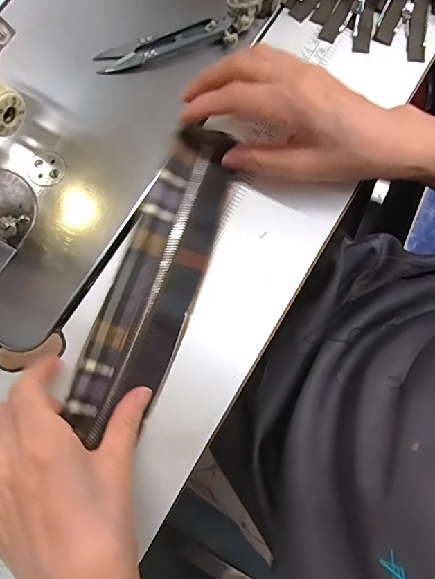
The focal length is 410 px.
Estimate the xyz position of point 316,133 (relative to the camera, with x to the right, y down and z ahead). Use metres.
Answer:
(0.058, -0.091, 0.238)

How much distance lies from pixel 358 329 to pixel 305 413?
3.34 inches

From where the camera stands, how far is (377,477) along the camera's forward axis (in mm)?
208

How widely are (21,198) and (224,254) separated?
14.8 centimetres

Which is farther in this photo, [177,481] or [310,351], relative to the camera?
[310,351]

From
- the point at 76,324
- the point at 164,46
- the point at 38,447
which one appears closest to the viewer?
the point at 38,447

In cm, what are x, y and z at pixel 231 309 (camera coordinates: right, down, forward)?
(0.9, 1.4, 27.9)

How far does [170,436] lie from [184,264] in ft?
0.367

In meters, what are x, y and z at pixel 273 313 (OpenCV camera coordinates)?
(0.039, 0.017, 0.283)

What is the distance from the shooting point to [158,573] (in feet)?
2.452

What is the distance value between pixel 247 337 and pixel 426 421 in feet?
0.385

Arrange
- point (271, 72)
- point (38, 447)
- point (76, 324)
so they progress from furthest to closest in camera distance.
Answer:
point (76, 324)
point (271, 72)
point (38, 447)

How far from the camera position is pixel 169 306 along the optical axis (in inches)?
10.51

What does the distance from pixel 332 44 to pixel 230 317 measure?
226 millimetres

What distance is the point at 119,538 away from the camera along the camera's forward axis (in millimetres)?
191

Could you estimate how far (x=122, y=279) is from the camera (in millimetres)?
273

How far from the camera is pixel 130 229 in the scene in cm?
27.6

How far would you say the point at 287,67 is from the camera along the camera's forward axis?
0.241 meters

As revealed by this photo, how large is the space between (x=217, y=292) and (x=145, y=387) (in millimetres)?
77

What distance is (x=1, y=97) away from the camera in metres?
0.159

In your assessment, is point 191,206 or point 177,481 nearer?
point 177,481

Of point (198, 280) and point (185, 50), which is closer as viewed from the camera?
point (198, 280)

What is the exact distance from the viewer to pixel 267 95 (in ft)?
0.766
